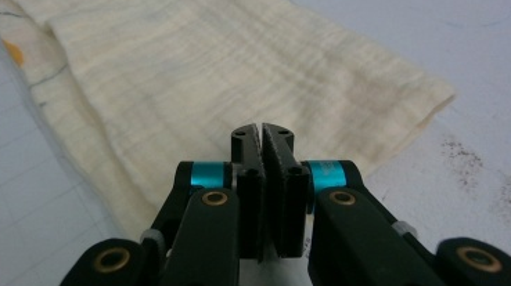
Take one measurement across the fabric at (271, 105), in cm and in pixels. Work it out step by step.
Actual span ≈ 20.3 cm
Opposite edges: (39, 105), (443, 105)
Span in the image = 443 - 39 = 404 px
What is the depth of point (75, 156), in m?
0.133
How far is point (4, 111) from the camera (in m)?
0.147
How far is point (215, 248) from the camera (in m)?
0.054
